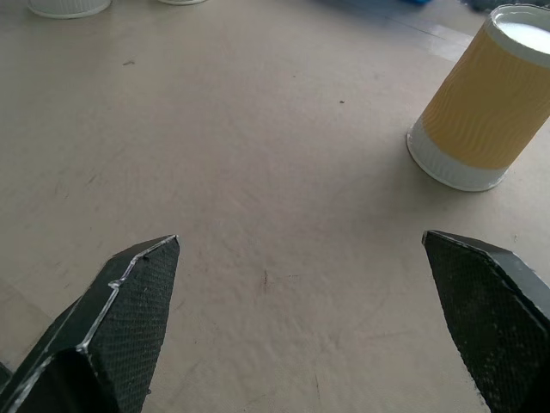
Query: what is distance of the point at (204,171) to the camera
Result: about 8.0 inches
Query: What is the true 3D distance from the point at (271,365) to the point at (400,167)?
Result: about 5.6 inches
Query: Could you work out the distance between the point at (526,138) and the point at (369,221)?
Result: about 3.9 inches
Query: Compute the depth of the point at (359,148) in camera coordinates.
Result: about 8.7 inches
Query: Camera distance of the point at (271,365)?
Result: about 5.7 inches
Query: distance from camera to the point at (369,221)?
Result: about 7.4 inches
